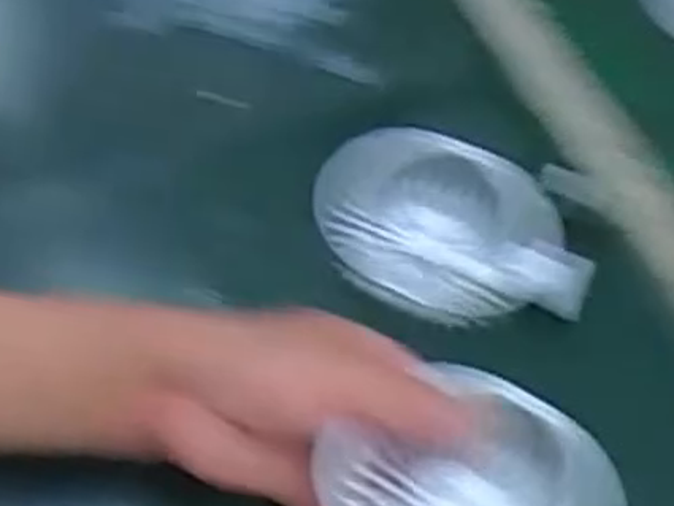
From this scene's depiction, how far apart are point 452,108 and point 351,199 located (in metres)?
0.085

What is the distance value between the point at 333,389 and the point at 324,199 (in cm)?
14.8

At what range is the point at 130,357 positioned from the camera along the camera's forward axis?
385mm

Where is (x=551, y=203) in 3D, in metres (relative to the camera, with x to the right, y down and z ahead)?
(0.101, -0.023, 0.519)

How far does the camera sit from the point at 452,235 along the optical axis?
50.7 cm

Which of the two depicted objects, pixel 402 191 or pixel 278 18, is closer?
pixel 402 191

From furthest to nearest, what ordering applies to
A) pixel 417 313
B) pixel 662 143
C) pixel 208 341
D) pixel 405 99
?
pixel 662 143, pixel 405 99, pixel 417 313, pixel 208 341

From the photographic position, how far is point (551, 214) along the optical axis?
20.28 inches

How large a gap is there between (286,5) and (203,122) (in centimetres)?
9.2

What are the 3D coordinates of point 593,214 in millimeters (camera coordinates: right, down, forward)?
(123, -18, 532)

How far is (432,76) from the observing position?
574 mm

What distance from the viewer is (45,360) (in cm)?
39.0

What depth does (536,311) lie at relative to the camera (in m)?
0.491

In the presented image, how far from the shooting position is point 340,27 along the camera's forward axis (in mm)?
585

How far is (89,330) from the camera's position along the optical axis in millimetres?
392

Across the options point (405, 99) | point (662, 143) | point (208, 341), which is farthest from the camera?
point (662, 143)

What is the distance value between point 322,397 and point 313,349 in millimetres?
18

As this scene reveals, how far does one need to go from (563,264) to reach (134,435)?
0.700 ft

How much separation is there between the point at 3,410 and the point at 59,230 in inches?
10.01

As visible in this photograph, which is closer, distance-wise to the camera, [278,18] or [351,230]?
[351,230]

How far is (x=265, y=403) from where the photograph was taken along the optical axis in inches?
15.11

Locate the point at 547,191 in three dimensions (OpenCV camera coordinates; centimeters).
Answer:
(10.2, -3.0, 53.5)

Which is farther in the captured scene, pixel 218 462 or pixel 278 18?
pixel 278 18
